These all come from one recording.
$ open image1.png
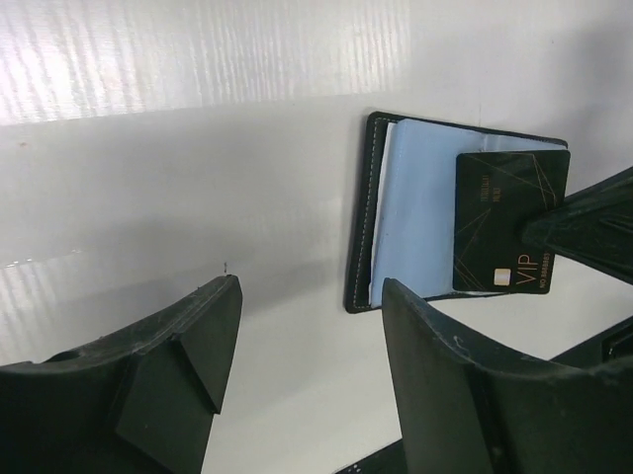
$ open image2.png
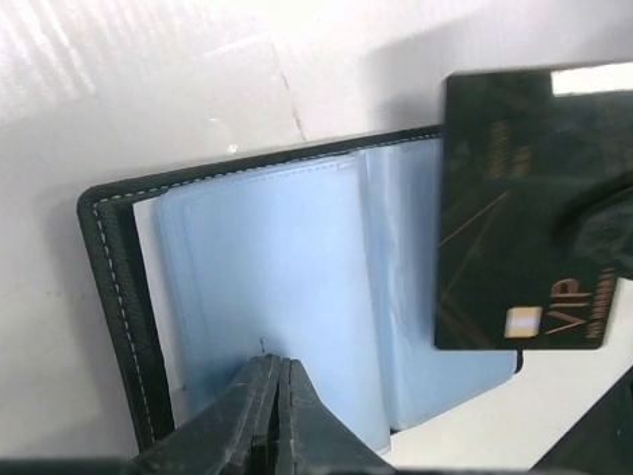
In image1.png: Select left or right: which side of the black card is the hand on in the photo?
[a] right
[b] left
b
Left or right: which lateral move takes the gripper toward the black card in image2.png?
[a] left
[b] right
b
